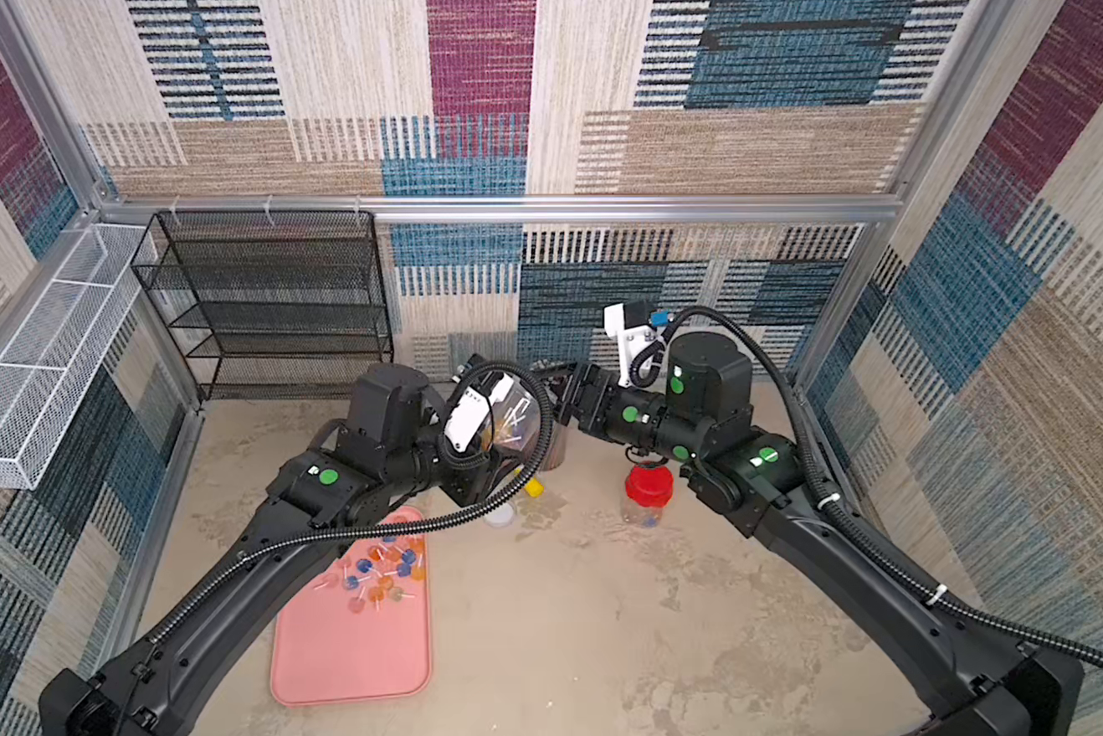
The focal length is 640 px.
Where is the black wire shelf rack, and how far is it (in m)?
(246, 298), 1.106 m
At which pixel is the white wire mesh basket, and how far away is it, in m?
(2, 435), 0.714 m
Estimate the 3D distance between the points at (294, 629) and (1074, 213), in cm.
107.7
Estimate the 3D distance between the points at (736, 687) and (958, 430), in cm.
46.5
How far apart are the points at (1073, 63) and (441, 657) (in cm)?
102.2
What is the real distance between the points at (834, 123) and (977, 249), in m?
0.257
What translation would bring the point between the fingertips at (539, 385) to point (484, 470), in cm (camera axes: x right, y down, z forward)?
-6.2, 9.3, -7.8
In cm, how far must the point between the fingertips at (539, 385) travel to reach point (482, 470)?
13.8
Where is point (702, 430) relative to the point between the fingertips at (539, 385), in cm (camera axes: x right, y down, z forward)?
12.2, 5.5, -17.0
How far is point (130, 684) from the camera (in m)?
0.419
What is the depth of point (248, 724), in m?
0.841
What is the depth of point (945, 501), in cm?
90.3
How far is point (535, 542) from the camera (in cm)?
102.3
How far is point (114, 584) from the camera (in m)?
0.996
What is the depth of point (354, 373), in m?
1.251
